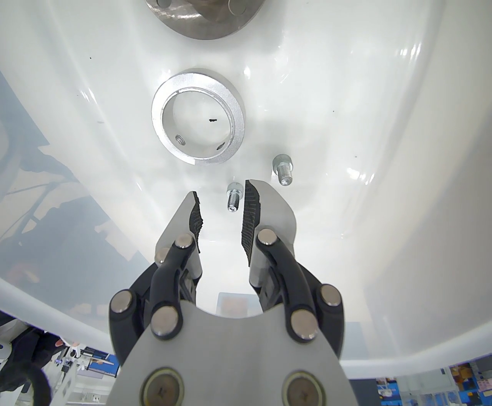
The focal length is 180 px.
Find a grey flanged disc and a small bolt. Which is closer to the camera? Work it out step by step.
Grey flanged disc: pixel (203, 15), depth: about 6.8 cm
Small bolt: pixel (233, 197), depth: about 13.1 cm
Comparison: 6.8 < 13.1
Closer to the camera: grey flanged disc
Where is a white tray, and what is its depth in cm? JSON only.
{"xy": [383, 115], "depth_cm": 9.2}
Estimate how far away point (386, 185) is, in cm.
12.2
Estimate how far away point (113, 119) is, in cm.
11.2
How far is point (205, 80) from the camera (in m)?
0.082
